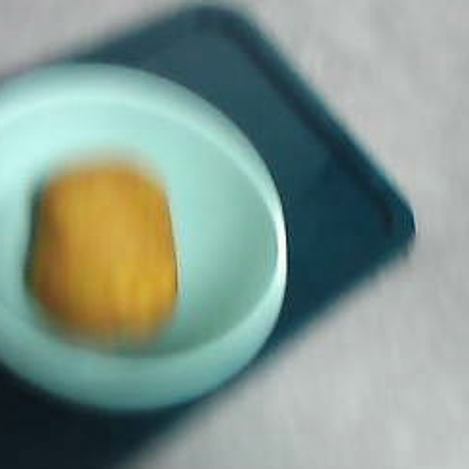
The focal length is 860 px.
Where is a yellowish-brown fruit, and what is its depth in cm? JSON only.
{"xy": [101, 275], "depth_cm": 32.0}
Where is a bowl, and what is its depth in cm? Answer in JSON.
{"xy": [63, 113], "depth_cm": 33.9}
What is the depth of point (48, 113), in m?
0.34
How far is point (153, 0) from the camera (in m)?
0.43
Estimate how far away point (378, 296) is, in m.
0.41
